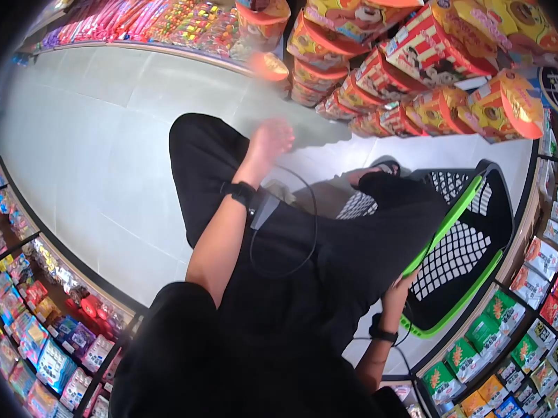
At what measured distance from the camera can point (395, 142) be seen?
88.1 cm

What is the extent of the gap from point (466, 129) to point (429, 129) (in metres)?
0.081

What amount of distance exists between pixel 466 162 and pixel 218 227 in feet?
4.495

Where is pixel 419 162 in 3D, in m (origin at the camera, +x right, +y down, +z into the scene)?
(0.703, -0.243, 0.896)

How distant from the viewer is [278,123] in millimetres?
427

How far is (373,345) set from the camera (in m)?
0.357

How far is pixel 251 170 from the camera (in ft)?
1.194

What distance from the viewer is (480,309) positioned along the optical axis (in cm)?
103.6

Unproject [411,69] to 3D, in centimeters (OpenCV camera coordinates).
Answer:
(16.4, -18.4, 19.3)

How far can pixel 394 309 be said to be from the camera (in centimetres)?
37.4

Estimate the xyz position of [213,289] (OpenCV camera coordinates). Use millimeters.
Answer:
(-103, 122, 305)

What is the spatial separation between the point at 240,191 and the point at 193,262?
13.9cm

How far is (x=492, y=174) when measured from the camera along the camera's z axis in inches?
17.07

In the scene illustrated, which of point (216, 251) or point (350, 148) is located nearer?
point (216, 251)

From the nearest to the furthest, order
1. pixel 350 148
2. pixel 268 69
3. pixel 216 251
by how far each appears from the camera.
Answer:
pixel 216 251 → pixel 268 69 → pixel 350 148

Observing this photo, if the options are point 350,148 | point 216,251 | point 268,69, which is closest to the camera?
point 216,251

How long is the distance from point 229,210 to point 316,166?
62.1cm

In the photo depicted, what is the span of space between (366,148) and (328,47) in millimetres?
712

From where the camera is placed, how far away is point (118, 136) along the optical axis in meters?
0.906

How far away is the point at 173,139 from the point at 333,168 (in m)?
0.677

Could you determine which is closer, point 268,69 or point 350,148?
point 268,69

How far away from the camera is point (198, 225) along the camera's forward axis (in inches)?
14.98
